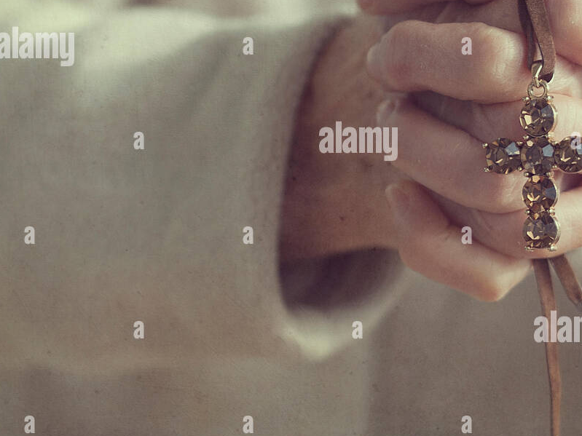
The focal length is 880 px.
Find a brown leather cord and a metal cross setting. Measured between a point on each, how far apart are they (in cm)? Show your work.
Brown leather cord: at (548, 54), depth ~ 21.4 cm
Metal cross setting: at (538, 163), depth ~ 21.3 cm
Gap across the image ~ 2.7 cm
Depth gap = 21.4 - 21.3 = 0.1 cm
Distance = sqrt(gap across the image**2 + depth gap**2) = sqrt(2.7**2 + 0.1**2) = 2.7 cm
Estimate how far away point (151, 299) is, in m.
0.263
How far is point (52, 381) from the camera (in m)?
0.312
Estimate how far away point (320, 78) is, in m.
0.275
